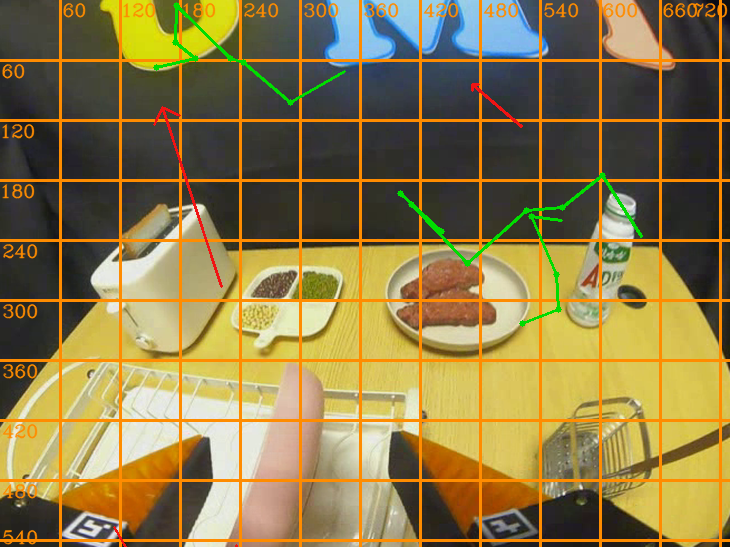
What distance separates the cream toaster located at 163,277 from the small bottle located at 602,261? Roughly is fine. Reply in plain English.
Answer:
Looks like 55 centimetres.
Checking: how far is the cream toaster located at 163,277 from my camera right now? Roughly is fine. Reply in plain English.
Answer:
Looks like 43 centimetres.
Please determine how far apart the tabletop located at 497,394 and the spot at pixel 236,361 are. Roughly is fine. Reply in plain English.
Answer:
Roughly 34 centimetres in a straight line.
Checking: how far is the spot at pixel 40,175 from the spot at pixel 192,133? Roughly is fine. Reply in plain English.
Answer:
About 52 centimetres, straight-line.
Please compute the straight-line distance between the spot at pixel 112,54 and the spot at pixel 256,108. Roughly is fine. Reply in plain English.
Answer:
36 centimetres
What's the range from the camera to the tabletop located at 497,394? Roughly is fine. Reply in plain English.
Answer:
Estimated at 37 centimetres.
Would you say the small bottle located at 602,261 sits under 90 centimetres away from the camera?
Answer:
Yes.
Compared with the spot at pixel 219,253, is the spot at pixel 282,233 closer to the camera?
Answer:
No.
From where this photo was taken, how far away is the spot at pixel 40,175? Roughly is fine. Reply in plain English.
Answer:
64 centimetres or so.
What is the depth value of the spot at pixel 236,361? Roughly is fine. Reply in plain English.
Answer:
Its depth is about 46 centimetres.
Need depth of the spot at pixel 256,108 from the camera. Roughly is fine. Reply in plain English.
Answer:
About 55 centimetres.
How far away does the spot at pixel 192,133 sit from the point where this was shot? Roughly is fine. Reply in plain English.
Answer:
58 centimetres, roughly.
